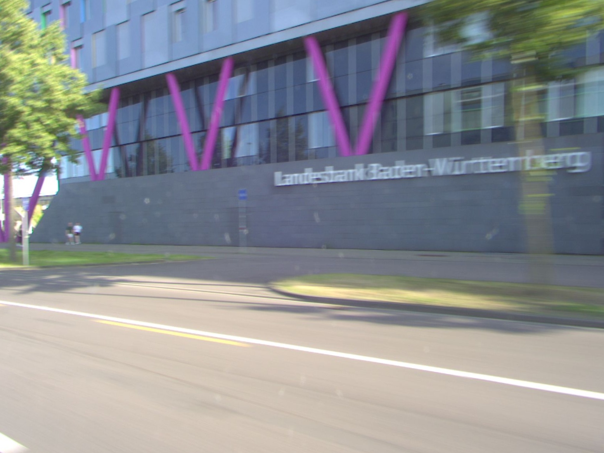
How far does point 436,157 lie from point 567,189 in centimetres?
547

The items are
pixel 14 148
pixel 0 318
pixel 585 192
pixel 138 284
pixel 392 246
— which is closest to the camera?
pixel 0 318

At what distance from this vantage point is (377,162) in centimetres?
2020

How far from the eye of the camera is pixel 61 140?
17.1m

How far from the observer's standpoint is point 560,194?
55.3ft

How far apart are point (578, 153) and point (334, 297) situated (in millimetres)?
14381

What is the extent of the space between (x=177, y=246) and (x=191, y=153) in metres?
6.26

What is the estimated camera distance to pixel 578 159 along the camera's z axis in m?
16.6

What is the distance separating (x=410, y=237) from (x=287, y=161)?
916 cm

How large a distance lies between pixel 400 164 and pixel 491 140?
14.3 feet

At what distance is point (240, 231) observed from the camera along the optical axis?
2405 centimetres

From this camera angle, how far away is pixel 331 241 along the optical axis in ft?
70.1

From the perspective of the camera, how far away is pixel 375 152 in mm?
21650

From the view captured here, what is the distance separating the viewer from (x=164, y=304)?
7.86 m

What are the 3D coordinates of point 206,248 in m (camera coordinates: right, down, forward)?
(-6.16, 1.33, 24.28)

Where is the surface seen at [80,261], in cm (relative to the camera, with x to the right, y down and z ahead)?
(-1030, 156, 1724)

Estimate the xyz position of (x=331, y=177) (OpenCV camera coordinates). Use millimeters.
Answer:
(1618, -2612, 21338)

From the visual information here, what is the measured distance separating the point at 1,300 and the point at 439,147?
58.8ft

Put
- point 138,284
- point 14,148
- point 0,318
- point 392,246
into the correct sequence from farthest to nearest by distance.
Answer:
point 392,246, point 14,148, point 138,284, point 0,318

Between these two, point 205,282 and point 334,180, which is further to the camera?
point 334,180

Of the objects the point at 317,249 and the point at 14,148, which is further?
the point at 317,249

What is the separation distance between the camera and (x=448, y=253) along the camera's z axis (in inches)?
715

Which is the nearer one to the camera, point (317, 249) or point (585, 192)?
point (585, 192)
